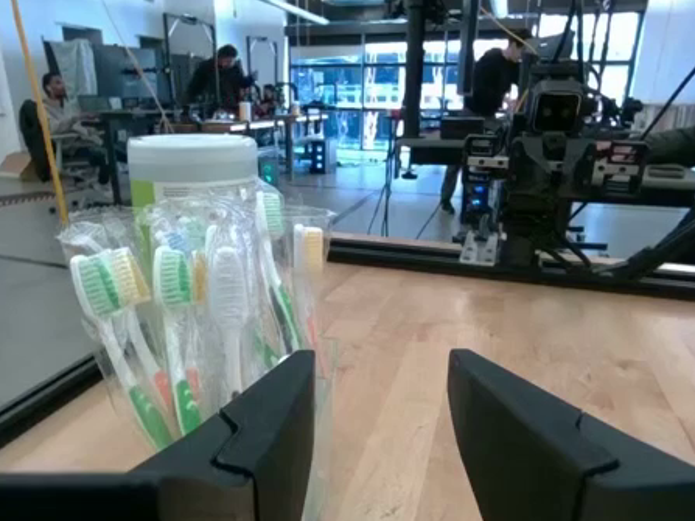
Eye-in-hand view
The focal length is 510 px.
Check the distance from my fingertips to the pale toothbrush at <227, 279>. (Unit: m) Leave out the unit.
0.142
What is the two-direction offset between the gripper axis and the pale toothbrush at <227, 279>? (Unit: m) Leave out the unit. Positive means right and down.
-0.060, 0.026
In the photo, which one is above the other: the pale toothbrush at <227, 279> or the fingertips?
the pale toothbrush at <227, 279>
